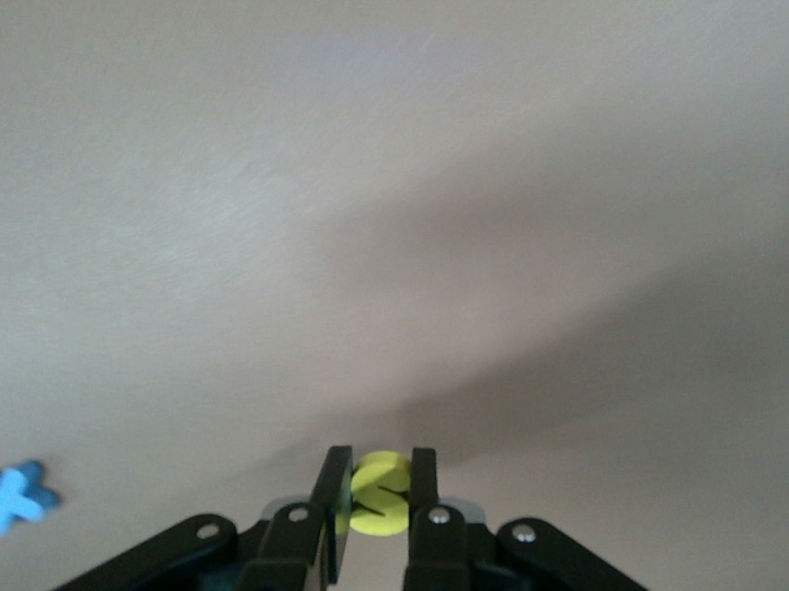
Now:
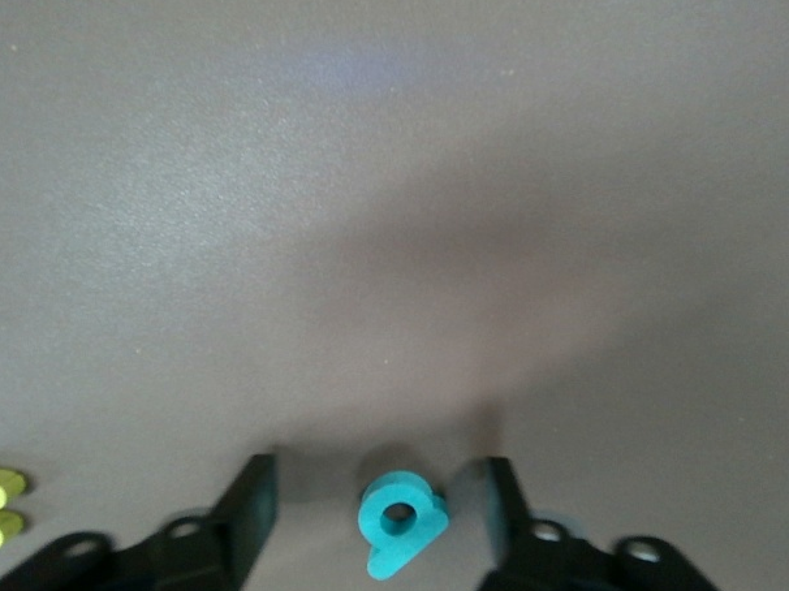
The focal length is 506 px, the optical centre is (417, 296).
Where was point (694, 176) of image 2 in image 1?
[755, 554]
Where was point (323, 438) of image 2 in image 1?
out of view
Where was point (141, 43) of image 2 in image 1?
[374, 430]
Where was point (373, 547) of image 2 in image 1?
out of view
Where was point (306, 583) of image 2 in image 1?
out of view
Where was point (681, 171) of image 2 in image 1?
[746, 550]
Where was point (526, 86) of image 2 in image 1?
[644, 486]
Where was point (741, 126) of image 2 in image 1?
out of view
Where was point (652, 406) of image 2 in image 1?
out of view
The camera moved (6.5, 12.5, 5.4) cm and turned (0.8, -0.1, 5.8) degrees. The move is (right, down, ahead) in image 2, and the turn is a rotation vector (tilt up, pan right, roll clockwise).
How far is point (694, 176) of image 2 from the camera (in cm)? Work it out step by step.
Same point in image 1: (755, 554)
Lens distortion: small
Corrected for the turn = (755, 554) rotated by (-0.8, 0.1, -5.8) degrees = (783, 527)
Parallax in y = 527 - 176 = 351 px
Pixels from centre = 527 - 296 = 231 px
Depth = (focal length * move down - pixels from centre * move ahead) / parallax = (506 * 12.5 - 231 * 5.4) / 351 = (6325 - 1247.4) / 351 = 5077.6 / 351 = 14.5 cm
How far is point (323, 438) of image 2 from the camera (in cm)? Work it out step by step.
Same point in image 1: out of view, so can't triangulate
Depth ≈ 15.6 cm
